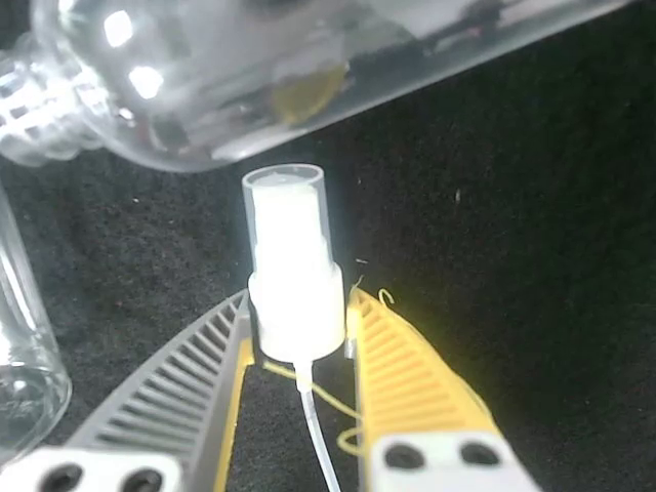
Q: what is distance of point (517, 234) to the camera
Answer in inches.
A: approx. 4.8 in
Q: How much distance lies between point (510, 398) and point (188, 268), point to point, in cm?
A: approx. 10.6 cm
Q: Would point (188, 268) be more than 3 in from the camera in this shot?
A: yes
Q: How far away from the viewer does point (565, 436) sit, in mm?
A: approx. 152 mm
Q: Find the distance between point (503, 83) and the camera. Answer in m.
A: approx. 0.108 m
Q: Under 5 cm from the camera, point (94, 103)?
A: no
